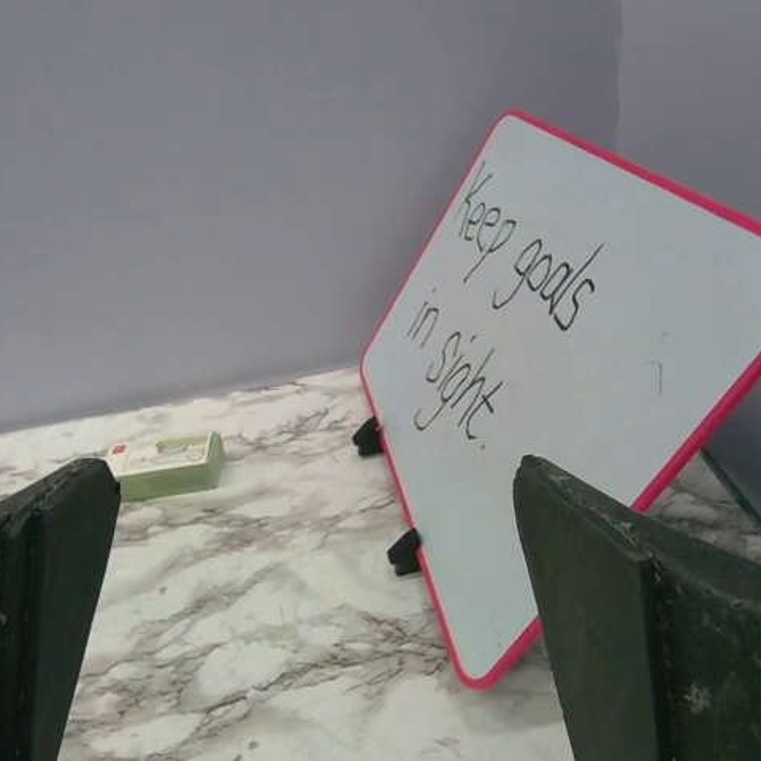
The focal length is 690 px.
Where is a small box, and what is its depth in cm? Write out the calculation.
Pixel: (172, 466)
Edges: (162, 440), (169, 495)
Apparent span = √((169 - 162)² + (495 - 440)²) = 55 px
Actual span ≈ 5.4 cm
Distance from the camera = focal length × actual span / apparent span = 690 × 5.4 / 55 = 67.7 cm
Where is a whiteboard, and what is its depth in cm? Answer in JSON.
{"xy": [606, 302], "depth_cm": 41.1}
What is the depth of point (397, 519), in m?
0.577
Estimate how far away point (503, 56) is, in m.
0.637
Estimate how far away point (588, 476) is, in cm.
37.5
